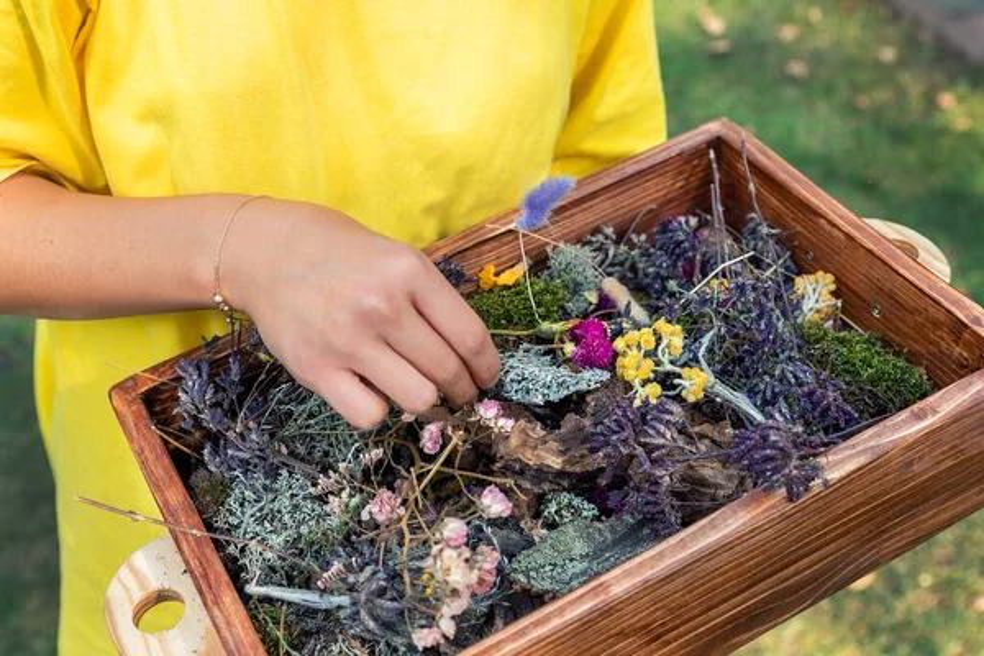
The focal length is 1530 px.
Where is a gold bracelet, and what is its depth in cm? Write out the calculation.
Position in the image: (218, 259)
Opposite edges: (218, 310), (243, 200)
Apparent size = √((243 - 218)² + (310 - 200)²) = 113 px
True size ≈ 5.7 cm
Depth = focal length · true size / apparent size = 1530 · 5.7 / 113 = 77.2 cm
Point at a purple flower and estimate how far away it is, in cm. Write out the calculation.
Position in the image: (776, 456)
Opposite edges: (735, 433), (815, 478)
Apparent size = √((815 - 735)² + (478 - 433)²) = 92 px
True size ≈ 4.4 cm
Depth = focal length · true size / apparent size = 1530 · 4.4 / 92 = 73.2 cm
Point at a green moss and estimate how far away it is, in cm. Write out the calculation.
Position in the image: (866, 371)
Opposite edges: (804, 332), (915, 400)
Apparent size = √((915 - 804)² + (400 - 332)²) = 130 px
True size ≈ 6.9 cm
Depth = focal length · true size / apparent size = 1530 · 6.9 / 130 = 81.2 cm
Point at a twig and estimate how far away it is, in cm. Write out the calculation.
Position in the image: (197, 532)
Opposite edges: (76, 499), (318, 571)
Apparent size = √((318 - 76)² + (571 - 499)²) = 252 px
True size ≈ 12.3 cm
Depth = focal length · true size / apparent size = 1530 · 12.3 / 252 = 74.7 cm
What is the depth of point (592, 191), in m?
0.897
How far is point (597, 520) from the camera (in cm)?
77.1
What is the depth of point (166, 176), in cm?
81.9
